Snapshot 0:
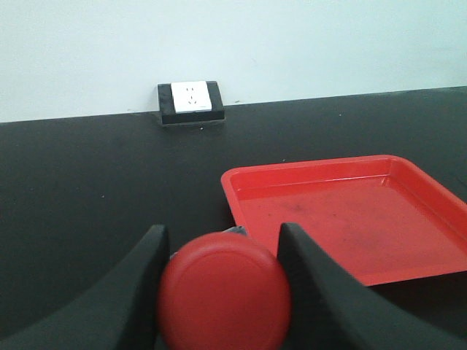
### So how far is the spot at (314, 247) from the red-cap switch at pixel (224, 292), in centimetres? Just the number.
3.0

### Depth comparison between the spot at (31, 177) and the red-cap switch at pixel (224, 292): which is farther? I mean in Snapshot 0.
spot at (31, 177)

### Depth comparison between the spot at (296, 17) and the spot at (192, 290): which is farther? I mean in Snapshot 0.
spot at (296, 17)

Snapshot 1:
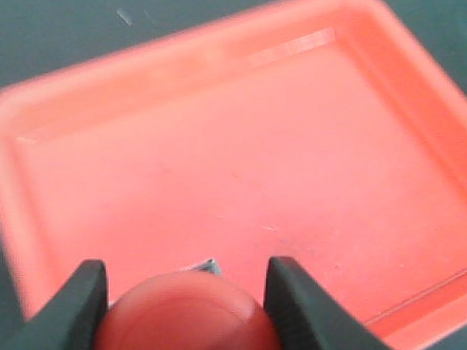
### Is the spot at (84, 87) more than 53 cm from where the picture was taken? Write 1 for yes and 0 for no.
0

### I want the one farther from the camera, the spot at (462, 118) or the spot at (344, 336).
spot at (462, 118)

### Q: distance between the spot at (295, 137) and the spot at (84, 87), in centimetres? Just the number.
16.4

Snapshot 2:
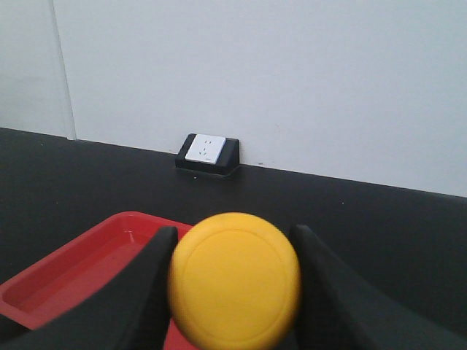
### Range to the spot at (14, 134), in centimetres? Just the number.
125.3

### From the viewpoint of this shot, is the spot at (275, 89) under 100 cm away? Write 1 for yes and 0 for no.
1

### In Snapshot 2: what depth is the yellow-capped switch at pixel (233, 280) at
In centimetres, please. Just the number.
9.7

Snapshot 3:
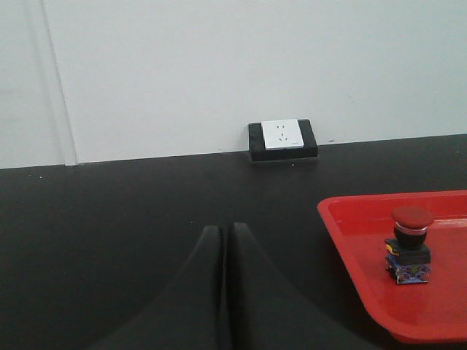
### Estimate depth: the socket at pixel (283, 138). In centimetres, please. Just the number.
82.3

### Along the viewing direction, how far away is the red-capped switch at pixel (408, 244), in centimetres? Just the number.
37.5

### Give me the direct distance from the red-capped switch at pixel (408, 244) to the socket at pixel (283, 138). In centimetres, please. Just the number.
47.3

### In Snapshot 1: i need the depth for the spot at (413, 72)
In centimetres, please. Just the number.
41.9

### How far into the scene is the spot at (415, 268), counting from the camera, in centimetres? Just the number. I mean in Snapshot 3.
38.0

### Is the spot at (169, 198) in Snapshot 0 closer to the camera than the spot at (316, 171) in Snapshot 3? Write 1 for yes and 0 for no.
1

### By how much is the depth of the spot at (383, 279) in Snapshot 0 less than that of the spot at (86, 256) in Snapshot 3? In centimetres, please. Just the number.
9.8

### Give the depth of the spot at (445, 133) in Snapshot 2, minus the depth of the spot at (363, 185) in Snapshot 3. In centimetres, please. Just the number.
10.4

